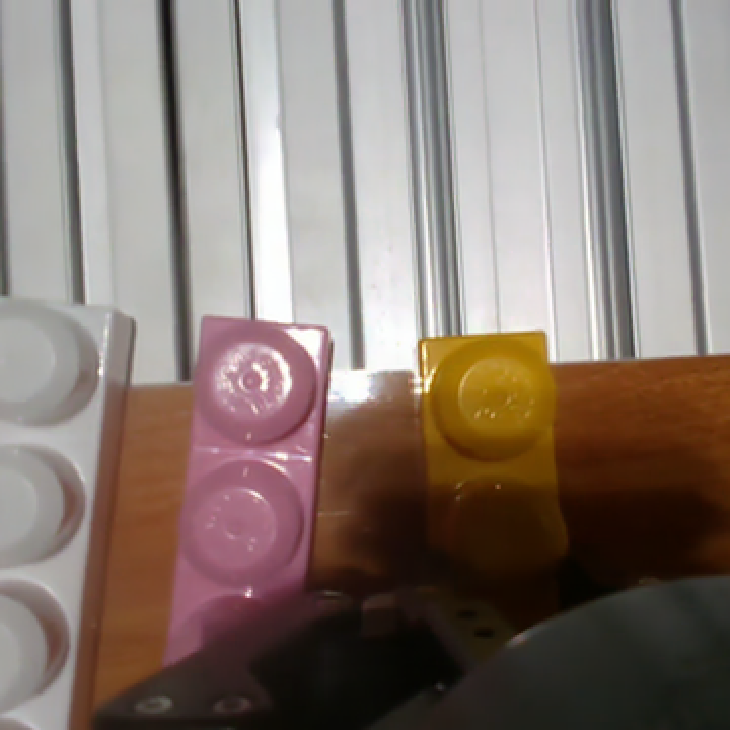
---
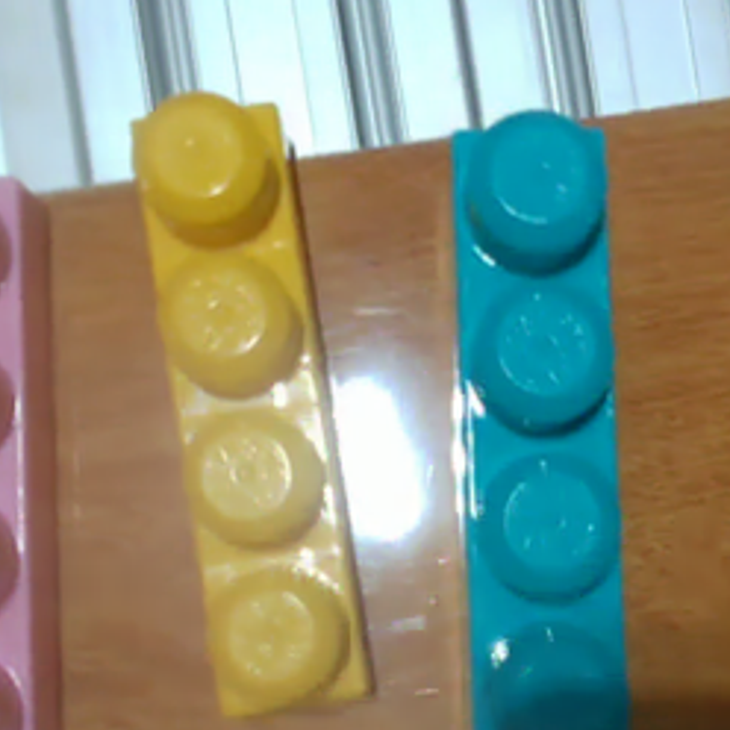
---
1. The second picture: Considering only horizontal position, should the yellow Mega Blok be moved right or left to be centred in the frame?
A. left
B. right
B
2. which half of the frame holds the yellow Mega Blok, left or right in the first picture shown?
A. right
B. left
A
